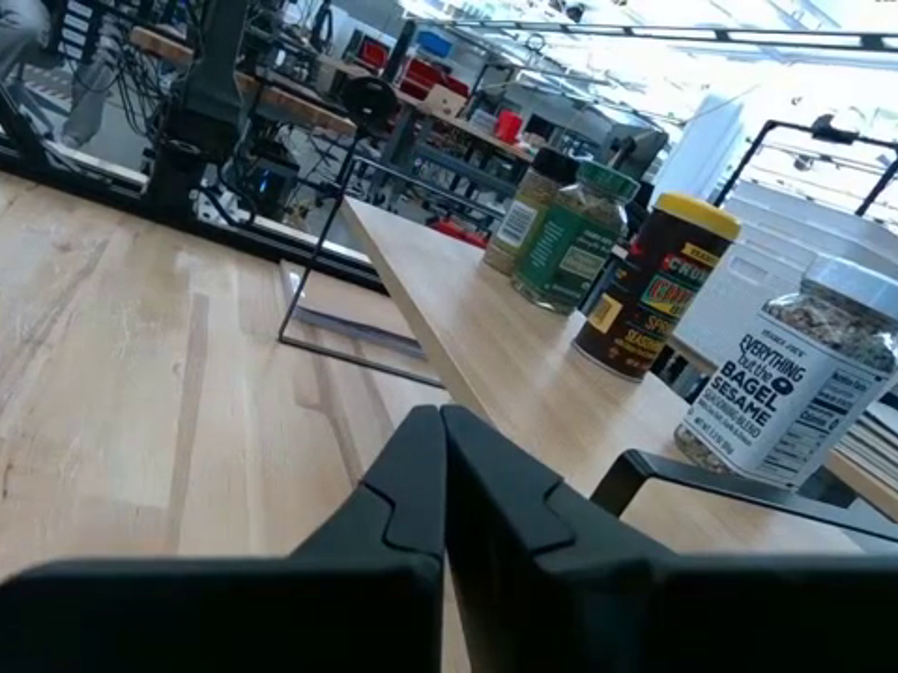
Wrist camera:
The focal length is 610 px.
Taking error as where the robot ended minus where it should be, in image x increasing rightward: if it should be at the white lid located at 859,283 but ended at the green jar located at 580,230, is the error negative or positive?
negative
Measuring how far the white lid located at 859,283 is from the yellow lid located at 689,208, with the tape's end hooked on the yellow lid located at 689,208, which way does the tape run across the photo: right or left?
right
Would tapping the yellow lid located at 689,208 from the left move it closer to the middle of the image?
no
